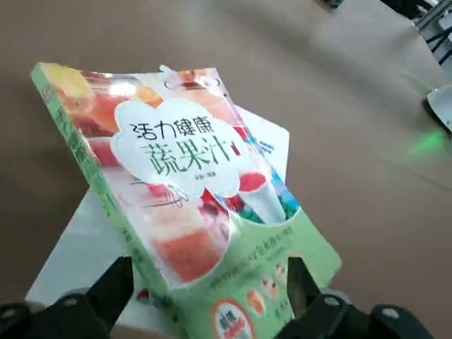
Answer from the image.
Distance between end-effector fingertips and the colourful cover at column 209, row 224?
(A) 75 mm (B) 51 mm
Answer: B
